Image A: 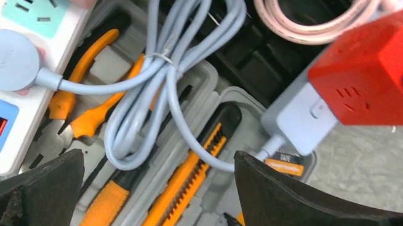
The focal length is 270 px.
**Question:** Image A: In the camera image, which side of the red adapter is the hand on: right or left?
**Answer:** left

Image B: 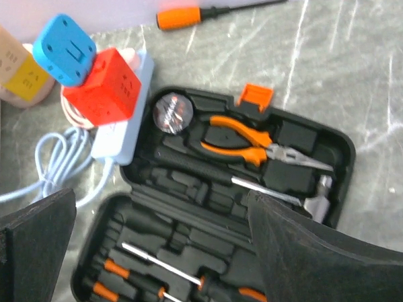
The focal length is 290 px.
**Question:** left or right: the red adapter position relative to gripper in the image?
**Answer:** left

